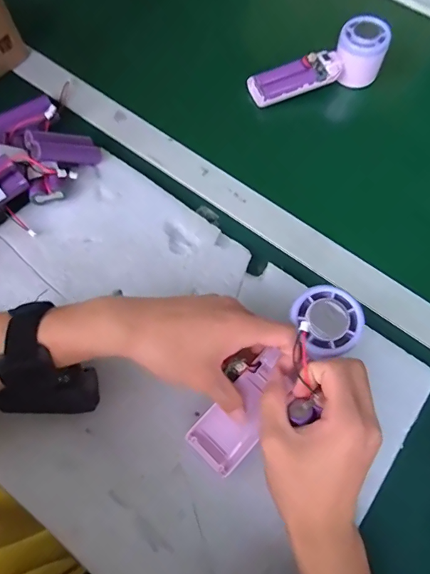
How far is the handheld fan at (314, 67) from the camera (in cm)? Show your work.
Endpoints: (256, 105), (391, 29)
True size ≈ 18.1 cm
Size in the image = √((391 − 256)² + (105 − 29)²) = 155 px
Focal length ≈ 420 px
Depth = focal length × true size ÷ size in the image = 420 × 18.1 ÷ 155 = 49.0 cm
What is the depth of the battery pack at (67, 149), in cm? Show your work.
Endpoints: (24, 144), (101, 153)
True size ≈ 7.8 cm
Size in the image = √((101 − 24)² + (153 − 144)²) = 78 px
Depth = focal length × true size ÷ size in the image = 420 × 7.8 ÷ 78 = 42.0 cm
